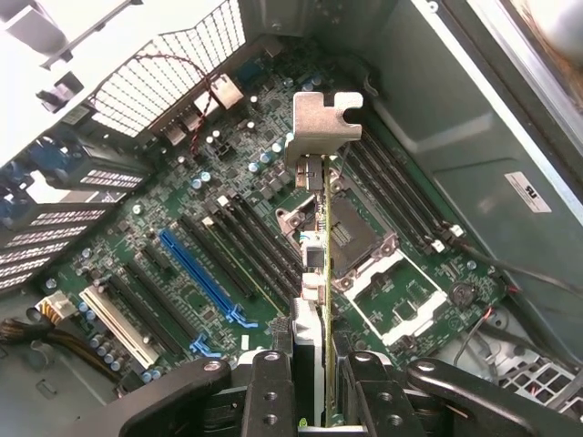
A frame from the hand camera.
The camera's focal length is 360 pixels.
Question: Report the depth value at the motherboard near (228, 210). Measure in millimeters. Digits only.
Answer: 305

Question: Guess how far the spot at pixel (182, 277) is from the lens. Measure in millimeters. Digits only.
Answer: 314

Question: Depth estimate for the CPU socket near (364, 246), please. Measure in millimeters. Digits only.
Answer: 315

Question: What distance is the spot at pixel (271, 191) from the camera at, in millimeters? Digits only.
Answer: 310

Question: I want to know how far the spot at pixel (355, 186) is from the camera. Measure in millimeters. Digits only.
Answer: 313

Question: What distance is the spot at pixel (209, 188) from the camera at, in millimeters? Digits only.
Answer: 310

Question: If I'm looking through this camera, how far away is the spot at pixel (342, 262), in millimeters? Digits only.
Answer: 315

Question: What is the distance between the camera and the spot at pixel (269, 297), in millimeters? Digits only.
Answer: 311

